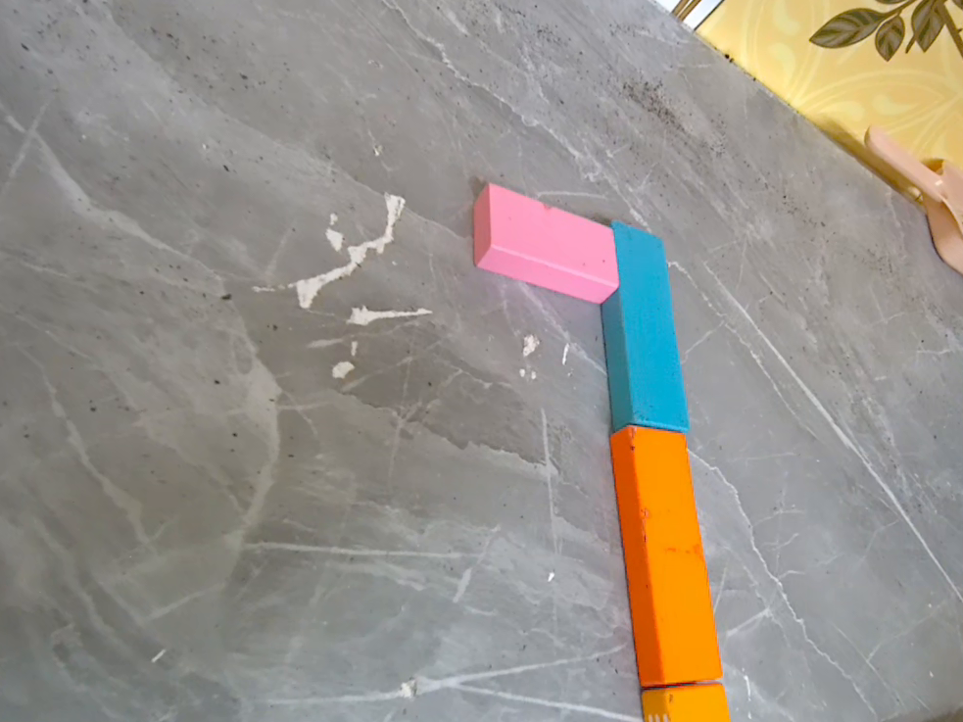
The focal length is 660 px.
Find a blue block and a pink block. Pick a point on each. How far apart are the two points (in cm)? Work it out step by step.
Blue block: at (636, 315), depth ≈ 27.6 cm
Pink block: at (538, 242), depth ≈ 25.8 cm
Offset in the image plane ≈ 4.7 cm
Depth offset = 27.6 − 25.8 = 1.8 cm
Distance = √(offset in the image plane² + depth offset²) = √(4.7² + 1.8²) = 5.0 cm
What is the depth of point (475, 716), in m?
0.199
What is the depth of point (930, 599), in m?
0.349
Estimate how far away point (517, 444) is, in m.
0.239
